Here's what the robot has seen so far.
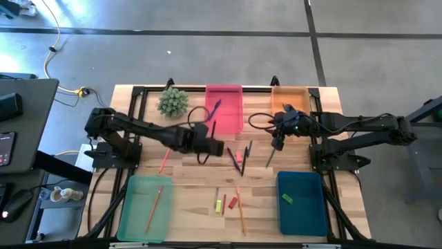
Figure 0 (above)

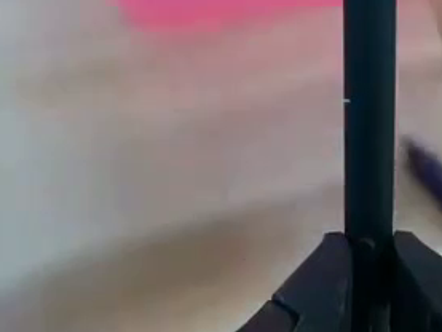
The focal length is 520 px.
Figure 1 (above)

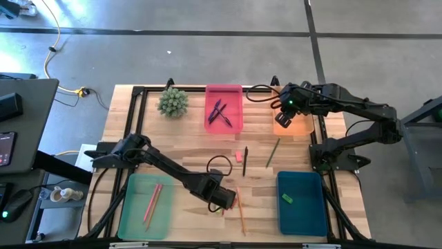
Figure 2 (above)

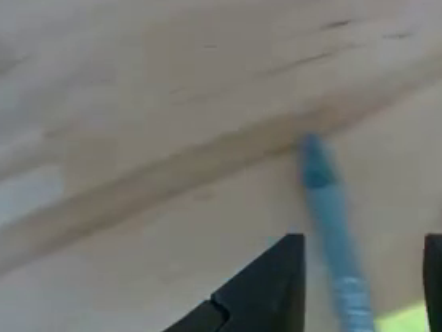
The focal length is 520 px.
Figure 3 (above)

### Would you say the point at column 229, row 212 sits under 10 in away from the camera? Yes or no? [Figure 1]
yes

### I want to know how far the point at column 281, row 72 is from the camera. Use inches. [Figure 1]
8.9 in, roughly.

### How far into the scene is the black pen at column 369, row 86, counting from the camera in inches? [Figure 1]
About 3.5 in from the camera.

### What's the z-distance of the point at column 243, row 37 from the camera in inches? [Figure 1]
Roughly 8.9 in.

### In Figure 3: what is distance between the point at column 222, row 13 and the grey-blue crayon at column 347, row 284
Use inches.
Just about 3.0 in.

